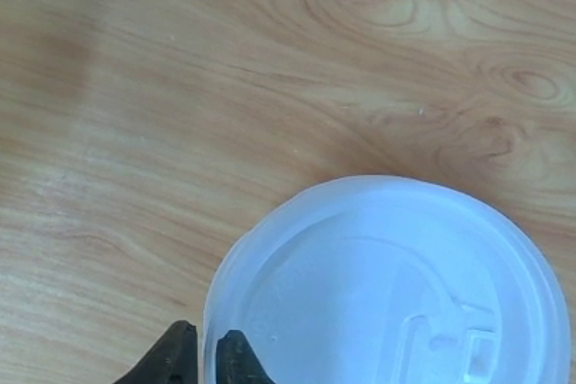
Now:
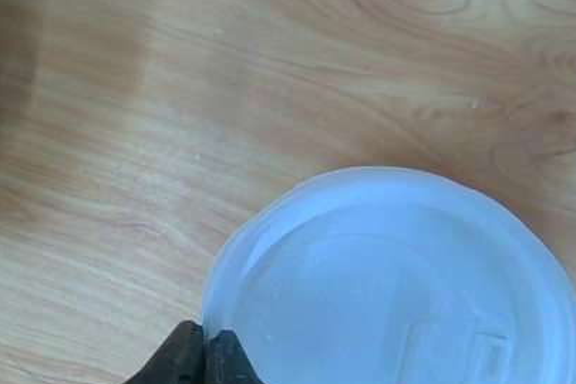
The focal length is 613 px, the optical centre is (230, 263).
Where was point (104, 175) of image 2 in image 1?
[48, 186]
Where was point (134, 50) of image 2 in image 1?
[80, 54]
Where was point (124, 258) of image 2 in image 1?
[71, 271]
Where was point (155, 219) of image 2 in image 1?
[106, 230]
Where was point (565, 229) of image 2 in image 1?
hidden
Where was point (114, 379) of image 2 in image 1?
out of view
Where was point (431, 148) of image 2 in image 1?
[382, 152]
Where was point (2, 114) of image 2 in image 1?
out of view
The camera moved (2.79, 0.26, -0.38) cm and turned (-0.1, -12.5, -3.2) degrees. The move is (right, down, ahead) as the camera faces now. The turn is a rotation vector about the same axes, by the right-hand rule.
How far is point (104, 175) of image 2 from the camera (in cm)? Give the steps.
In image 1: (48, 186)
Lens distortion: small
With the camera's turn undone = (48, 186) rotated by (0.1, 12.5, 3.2) degrees = (191, 182)
Shift in x = 191 - 104 = 87 px
Pixels from centre = 191 - 230 = -39 px
Depth = (focal length * move right - pixels from centre * move ahead) / shift = (613 * 2.79 - (-39) * (-0.38)) / 87 = (1710.27 - 14.82) / 87 = 1695.45 / 87 = 19.5 cm
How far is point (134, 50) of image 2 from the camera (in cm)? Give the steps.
In image 1: (80, 54)
Lens distortion: small
With the camera's turn undone = (80, 54) rotated by (0.1, 12.5, 3.2) degrees = (228, 54)
Shift in x = 228 - 134 = 94 px
Pixels from centre = 228 - 230 = -2 px
Depth = (focal length * move right - pixels from centre * move ahead) / shift = (613 * 2.79 - (-2) * (-0.38)) / 94 = (1710.27 - 0.76) / 94 = 1709.51 / 94 = 18.2 cm
